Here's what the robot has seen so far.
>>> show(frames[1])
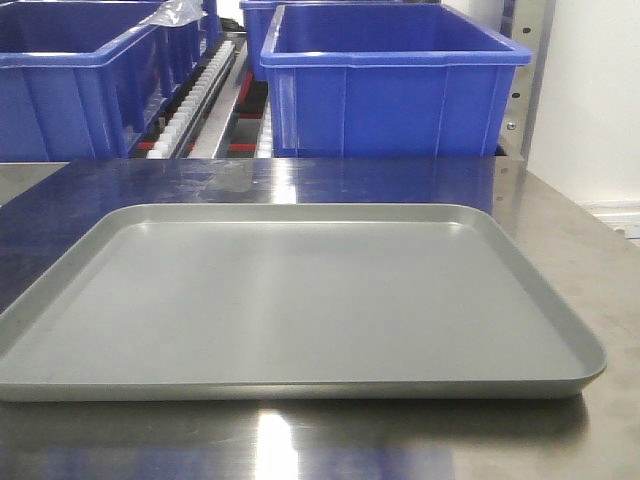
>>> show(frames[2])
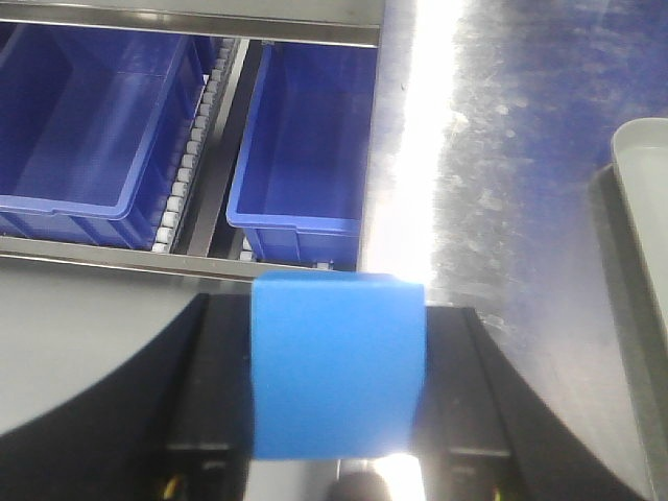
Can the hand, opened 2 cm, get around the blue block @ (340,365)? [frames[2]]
no
